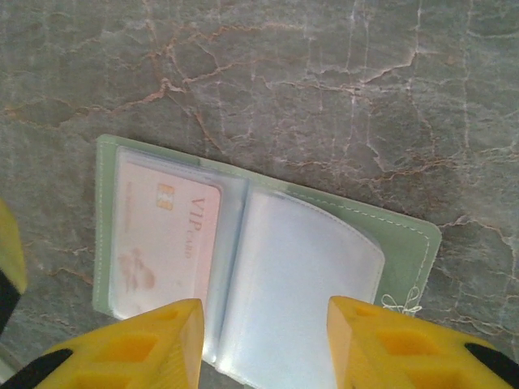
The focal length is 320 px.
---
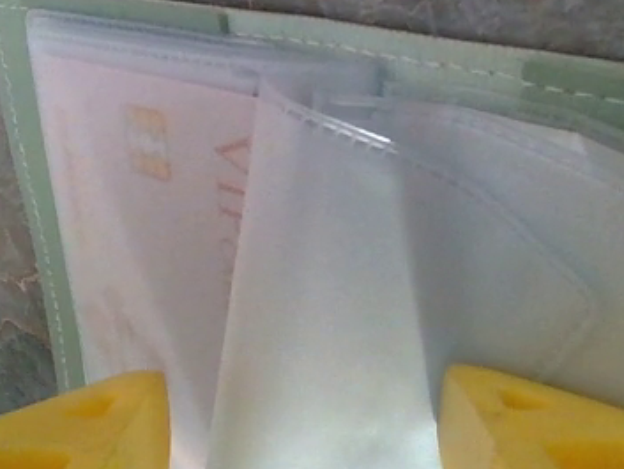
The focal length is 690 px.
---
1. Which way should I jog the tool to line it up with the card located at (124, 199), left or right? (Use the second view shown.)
It's left for the card located at (124, 199).
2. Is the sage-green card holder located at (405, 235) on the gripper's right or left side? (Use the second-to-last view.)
Looks like right.
